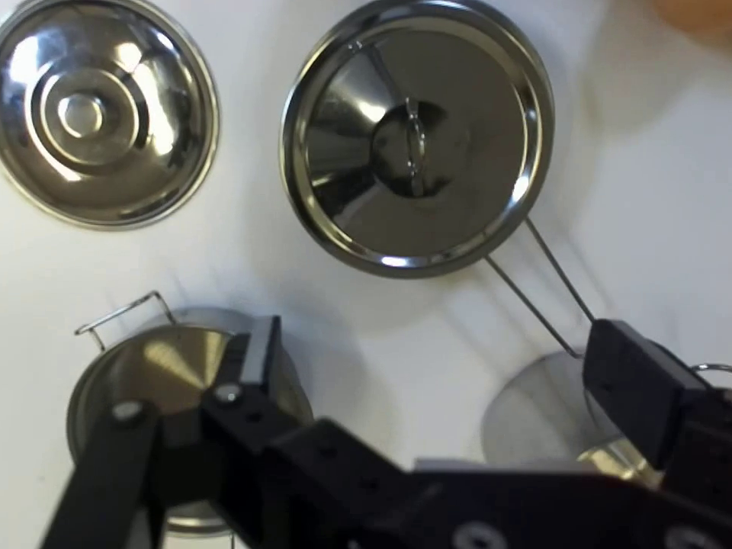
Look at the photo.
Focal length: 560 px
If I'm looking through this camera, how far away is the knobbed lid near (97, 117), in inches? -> Maybe 8.2 inches.
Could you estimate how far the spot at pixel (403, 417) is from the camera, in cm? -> That's 26.6 centimetres.
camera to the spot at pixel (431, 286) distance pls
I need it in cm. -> 24.7 centimetres.
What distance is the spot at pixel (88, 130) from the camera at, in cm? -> Looks like 21.0 centimetres.
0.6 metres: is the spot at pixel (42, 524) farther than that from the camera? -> no
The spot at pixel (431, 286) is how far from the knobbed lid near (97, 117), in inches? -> Best guess: 6.0 inches.
